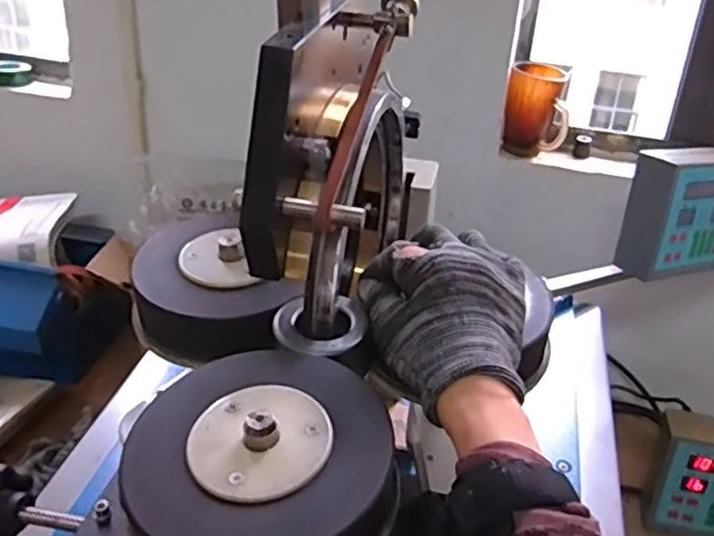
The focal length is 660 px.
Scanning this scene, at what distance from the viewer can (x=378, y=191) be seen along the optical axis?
0.62m

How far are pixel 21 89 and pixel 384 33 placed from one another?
2.774ft

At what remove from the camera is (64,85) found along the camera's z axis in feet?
3.57

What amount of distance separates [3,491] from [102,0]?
28.31 inches

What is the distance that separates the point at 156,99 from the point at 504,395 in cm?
81.0

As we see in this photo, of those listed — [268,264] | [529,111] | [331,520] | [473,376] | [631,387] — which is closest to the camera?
[331,520]

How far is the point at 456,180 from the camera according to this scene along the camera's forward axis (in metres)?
0.98

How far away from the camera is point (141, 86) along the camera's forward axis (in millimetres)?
1007

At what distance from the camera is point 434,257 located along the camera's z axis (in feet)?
1.23

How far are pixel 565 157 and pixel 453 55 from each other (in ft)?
0.73

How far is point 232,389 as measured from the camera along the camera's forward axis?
370 millimetres

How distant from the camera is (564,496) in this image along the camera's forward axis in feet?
0.98

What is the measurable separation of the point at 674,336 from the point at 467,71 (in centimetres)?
55.3

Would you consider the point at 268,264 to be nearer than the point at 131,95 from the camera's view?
Yes

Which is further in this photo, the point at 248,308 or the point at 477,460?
the point at 248,308

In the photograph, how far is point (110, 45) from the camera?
3.309ft

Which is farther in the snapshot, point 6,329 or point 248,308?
point 6,329

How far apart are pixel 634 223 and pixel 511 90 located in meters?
0.26

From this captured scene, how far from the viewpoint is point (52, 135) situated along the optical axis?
1.10 m

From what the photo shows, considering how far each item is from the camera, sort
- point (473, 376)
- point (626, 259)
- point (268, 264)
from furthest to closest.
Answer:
point (626, 259), point (268, 264), point (473, 376)

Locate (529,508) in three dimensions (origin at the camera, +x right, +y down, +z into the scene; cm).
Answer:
(7.7, 10.7, 29.0)

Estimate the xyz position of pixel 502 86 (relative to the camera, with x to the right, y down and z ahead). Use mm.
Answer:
(203, -253, 900)

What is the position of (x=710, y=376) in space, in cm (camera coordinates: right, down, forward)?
(60.3, 18.6, 107.5)
